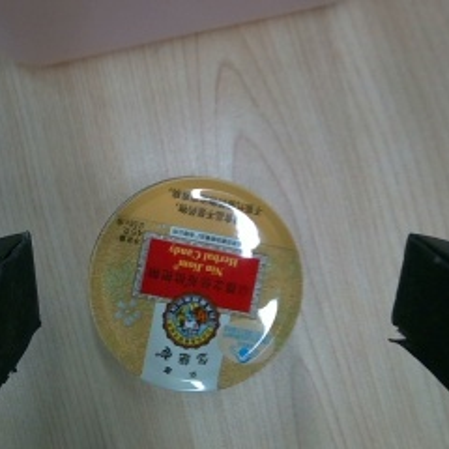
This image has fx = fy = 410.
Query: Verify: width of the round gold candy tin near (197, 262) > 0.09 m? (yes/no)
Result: No.
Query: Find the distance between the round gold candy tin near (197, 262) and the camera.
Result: Roughly 131 mm.
